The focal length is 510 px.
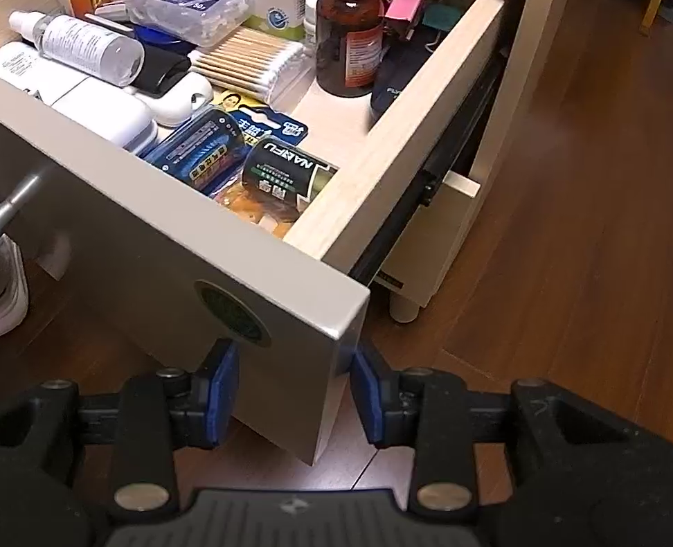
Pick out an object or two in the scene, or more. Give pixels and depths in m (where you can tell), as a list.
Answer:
- dark battery [289, 176]
- brown bottle [350, 23]: 0.293 m
- open drawer [140, 223]

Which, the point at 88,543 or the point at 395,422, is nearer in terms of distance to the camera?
the point at 88,543

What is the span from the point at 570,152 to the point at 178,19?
2.395 ft

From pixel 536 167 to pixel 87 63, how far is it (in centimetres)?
71.1

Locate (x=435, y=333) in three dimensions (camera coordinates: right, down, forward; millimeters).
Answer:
(123, 75, 639)

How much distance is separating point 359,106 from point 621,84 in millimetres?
903

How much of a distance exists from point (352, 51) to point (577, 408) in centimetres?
28.6

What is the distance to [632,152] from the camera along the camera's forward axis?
0.84m

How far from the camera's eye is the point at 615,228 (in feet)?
2.44

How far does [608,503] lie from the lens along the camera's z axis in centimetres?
5.6

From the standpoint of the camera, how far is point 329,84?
341mm

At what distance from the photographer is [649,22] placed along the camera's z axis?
3.442 ft

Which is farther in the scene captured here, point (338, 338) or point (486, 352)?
point (486, 352)

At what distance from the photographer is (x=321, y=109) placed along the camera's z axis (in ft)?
1.12

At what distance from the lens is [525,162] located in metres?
0.80

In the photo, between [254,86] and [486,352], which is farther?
[486,352]

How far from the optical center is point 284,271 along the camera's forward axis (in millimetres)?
114

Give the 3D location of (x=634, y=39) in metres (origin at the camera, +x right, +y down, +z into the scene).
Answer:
(0.766, -0.567, 1.063)
